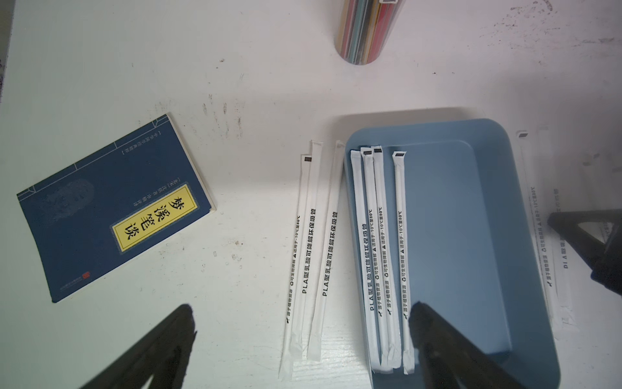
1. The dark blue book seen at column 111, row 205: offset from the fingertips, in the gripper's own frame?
Shift 22.4 cm to the left, 3.7 cm down and 15.3 cm forward.
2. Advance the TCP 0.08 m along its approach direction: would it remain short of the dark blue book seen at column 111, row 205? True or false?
true
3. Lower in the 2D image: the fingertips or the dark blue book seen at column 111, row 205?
The fingertips are lower in the 2D image.
